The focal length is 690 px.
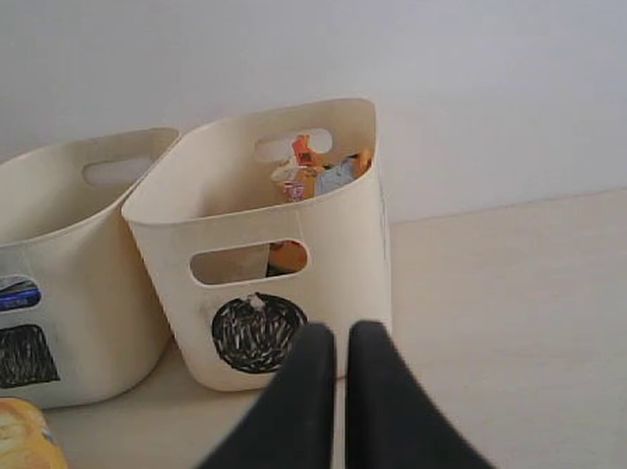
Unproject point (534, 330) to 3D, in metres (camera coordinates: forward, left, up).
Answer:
(0.504, -0.161, -0.070)

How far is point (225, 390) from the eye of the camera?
0.512m

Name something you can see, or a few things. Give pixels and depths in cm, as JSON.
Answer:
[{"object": "circle bin", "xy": [323, 258], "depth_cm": 45.0}]

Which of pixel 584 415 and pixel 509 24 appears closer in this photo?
pixel 584 415

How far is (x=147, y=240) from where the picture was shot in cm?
45.8

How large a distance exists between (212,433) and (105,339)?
10.7 centimetres

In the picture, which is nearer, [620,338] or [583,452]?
[583,452]

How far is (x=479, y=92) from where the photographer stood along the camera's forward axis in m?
0.637

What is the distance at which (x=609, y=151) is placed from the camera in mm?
657

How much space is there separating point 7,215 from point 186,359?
25.9 cm

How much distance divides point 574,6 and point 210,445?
1.541 feet

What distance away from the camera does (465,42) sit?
0.615m

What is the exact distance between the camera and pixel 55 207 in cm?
69.9

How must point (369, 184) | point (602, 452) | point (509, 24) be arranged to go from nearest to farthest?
point (602, 452)
point (369, 184)
point (509, 24)

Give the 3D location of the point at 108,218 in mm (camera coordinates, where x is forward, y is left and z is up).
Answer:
(496, 145, 12)

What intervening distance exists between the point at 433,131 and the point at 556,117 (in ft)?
0.384

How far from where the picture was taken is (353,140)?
24.83 inches

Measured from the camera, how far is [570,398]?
0.433 meters
